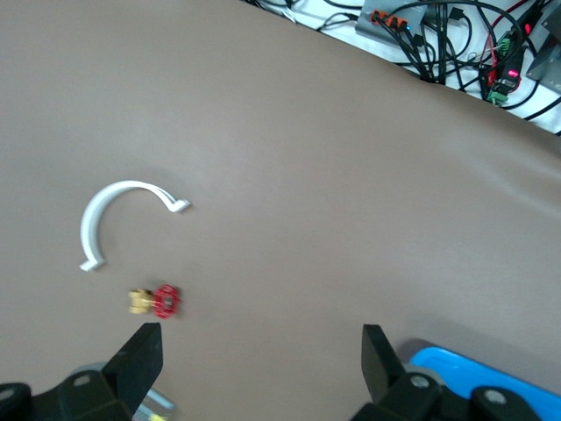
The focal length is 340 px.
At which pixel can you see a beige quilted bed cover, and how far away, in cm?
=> not found
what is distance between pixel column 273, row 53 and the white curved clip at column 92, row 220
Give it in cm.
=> 40.7 cm
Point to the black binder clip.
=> can't see any black binder clip
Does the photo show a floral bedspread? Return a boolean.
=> false
